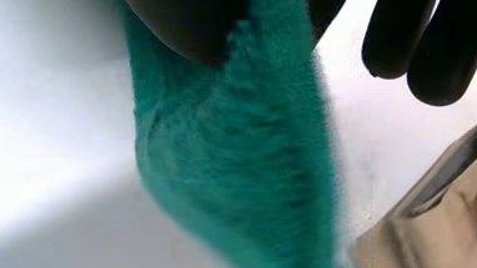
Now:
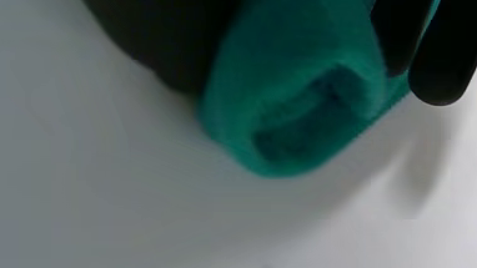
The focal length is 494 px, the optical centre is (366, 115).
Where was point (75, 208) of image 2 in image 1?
[83, 266]
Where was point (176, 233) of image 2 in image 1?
out of view
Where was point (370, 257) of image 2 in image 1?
out of view
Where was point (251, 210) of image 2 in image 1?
out of view
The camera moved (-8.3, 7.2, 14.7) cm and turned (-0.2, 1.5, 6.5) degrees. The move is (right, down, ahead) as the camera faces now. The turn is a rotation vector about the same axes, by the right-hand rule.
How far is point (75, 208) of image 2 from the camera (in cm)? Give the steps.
Match in image 1: (83, 266)
Lens distortion: small
With the camera's turn undone = (83, 266) rotated by (0.2, -1.5, -6.5) degrees = (85, 299)
Disparity in y = 299 − 208 = 91 px
Pixels from centre = 299 − 115 = 184 px
Depth = (focal length × move down − pixels from centre × move ahead) ÷ disparity = (494 × 7.2 − 184 × 14.7) ÷ 91 = (3556.8 − 2704.8) ÷ 91 = 852 ÷ 91 = 9.4 cm
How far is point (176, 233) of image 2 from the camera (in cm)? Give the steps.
Match in image 1: out of view, so can't triangulate
Depth ≈ 9.8 cm
